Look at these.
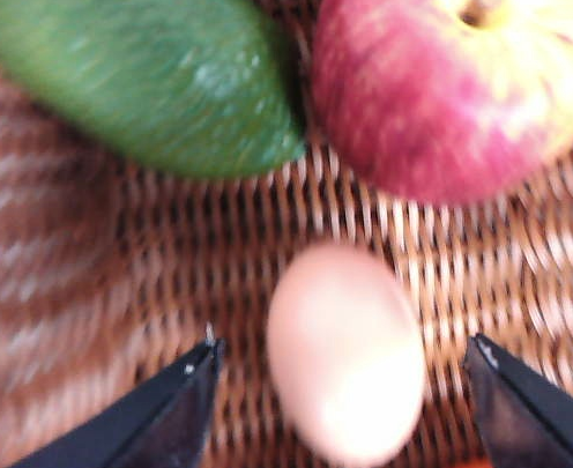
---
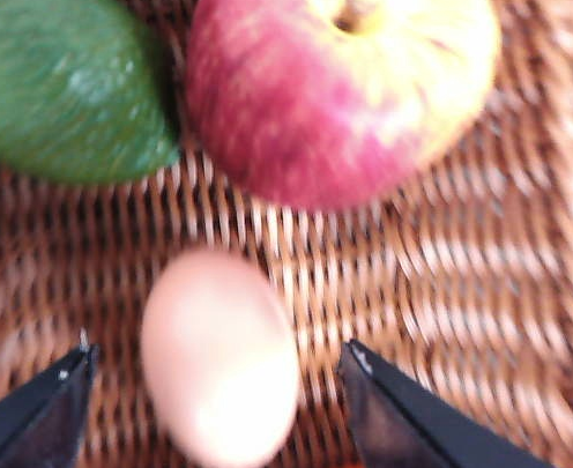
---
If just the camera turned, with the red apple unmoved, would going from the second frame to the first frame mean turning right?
No.
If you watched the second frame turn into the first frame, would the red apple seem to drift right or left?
Right.
